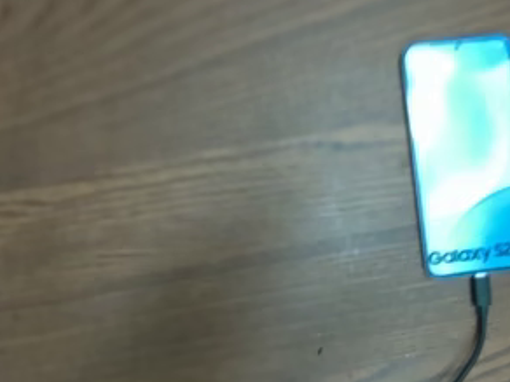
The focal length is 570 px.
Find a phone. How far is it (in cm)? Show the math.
Pixel: (460, 70)
Opposite edges: (455, 39), (479, 270)
Size in the image = sqrt((479 - 455)^2 + (270 - 39)^2) = 232 px
Actual size: about 15.7 cm
Distance from the camera = focal length * actual size / size in the image = 570 * 15.7 / 232 = 38.6 cm
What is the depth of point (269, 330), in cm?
38.7
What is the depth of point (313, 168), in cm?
38.5
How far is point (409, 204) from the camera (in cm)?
39.0
